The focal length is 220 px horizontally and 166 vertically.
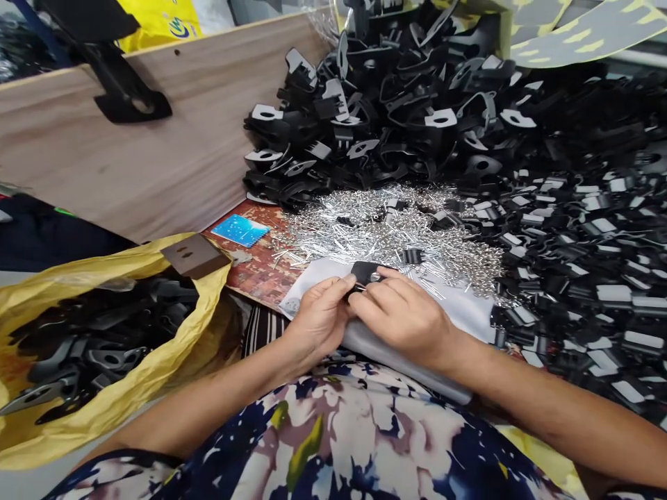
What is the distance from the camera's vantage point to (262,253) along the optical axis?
448 millimetres

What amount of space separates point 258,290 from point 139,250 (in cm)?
22.4

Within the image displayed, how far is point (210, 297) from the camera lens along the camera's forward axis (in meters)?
0.378

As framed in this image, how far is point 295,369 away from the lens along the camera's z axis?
25.1 centimetres

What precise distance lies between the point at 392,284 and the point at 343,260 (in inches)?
7.63

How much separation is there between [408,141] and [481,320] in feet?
1.555

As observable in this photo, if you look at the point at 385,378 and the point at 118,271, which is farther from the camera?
the point at 118,271

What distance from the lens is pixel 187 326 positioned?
34.8 cm

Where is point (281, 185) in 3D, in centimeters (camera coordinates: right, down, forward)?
(-11.3, -18.7, 47.8)

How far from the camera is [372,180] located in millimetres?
488

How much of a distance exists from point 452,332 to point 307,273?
26.2 centimetres

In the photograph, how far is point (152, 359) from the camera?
1.111 ft

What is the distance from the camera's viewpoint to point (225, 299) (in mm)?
516

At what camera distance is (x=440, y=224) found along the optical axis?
0.416 metres

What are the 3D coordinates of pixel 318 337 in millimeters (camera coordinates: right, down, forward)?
(-17, 131, 249)

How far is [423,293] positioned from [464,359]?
0.300ft

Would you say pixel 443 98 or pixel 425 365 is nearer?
pixel 425 365

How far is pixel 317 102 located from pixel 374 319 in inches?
17.72

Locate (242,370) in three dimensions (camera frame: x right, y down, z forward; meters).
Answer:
(-0.099, 0.175, 0.246)

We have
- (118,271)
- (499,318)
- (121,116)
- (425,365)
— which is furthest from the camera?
(118,271)

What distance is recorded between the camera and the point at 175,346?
333 millimetres

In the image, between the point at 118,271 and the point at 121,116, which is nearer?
the point at 121,116

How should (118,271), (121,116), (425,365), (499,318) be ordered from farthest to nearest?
(118,271) > (499,318) > (121,116) > (425,365)
